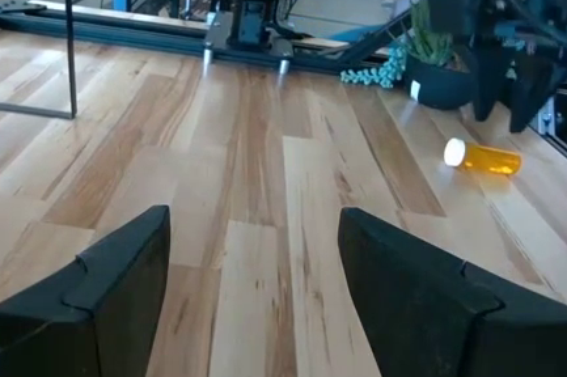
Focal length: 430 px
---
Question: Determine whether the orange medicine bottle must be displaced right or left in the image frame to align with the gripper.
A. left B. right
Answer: A. left

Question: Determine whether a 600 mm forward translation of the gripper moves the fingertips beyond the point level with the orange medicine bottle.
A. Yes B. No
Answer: A. Yes

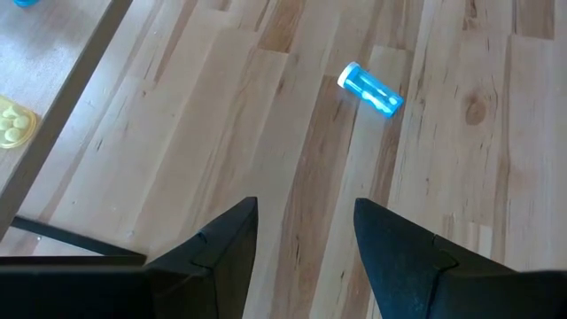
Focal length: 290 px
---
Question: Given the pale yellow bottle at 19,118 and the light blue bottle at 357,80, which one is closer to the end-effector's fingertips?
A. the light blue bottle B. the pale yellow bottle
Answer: A. the light blue bottle

